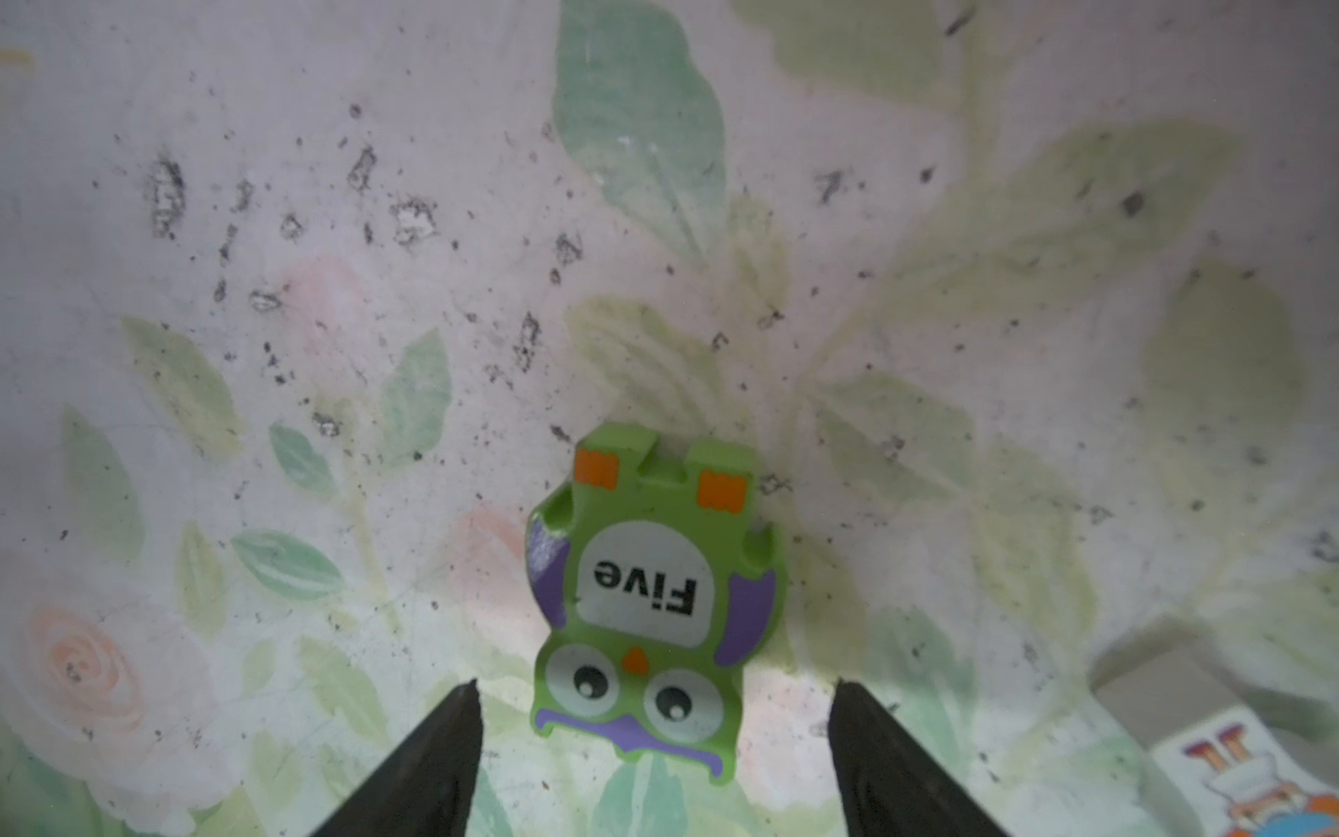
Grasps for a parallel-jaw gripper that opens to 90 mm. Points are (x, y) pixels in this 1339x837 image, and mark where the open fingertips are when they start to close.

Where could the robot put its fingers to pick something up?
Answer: [[506, 548], [822, 625]]

